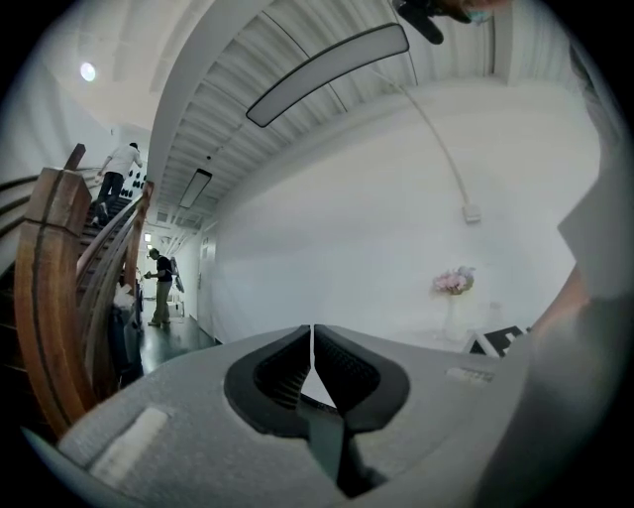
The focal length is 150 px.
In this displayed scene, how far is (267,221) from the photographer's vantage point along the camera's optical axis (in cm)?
154.6

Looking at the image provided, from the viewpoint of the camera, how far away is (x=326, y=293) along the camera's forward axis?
102.3 cm

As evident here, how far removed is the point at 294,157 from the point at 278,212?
66.0 centimetres

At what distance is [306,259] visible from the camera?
1.169 metres

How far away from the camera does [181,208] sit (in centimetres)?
264.3

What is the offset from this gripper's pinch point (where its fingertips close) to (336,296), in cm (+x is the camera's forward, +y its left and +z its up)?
(86.7, -13.2, -24.8)

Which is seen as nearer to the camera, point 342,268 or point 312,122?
point 342,268

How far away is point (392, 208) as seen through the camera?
0.843m

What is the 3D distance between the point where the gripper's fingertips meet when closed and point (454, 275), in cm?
72.2

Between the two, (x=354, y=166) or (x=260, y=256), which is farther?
(x=260, y=256)

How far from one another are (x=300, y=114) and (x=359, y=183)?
1.043 metres

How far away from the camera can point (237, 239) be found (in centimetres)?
190.9

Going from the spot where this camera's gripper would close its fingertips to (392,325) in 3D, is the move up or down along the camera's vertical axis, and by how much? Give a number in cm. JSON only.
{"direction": "down", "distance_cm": 36.9}

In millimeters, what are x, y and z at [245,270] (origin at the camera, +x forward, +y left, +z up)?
(1671, 831, -226)

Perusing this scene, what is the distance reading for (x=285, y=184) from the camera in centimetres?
147.8

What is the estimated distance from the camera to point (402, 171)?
828mm

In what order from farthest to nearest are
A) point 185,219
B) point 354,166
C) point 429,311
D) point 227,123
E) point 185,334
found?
point 185,219 > point 185,334 > point 227,123 > point 354,166 > point 429,311

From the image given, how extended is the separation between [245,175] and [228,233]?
96.7cm

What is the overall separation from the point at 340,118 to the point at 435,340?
1938 millimetres

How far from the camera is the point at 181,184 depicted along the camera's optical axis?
201.3cm

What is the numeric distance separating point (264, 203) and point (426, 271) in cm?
166.8

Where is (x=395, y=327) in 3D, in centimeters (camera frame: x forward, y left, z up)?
(72.9, -45.0, -43.1)

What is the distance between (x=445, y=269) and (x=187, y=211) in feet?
14.128

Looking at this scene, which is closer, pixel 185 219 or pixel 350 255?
pixel 350 255

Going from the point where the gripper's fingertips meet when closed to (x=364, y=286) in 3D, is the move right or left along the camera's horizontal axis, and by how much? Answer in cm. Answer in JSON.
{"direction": "right", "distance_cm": 28.9}

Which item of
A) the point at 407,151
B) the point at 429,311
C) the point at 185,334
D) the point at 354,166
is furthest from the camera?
the point at 185,334

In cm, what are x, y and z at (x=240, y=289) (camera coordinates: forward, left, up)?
(168.9, 91.8, -46.4)
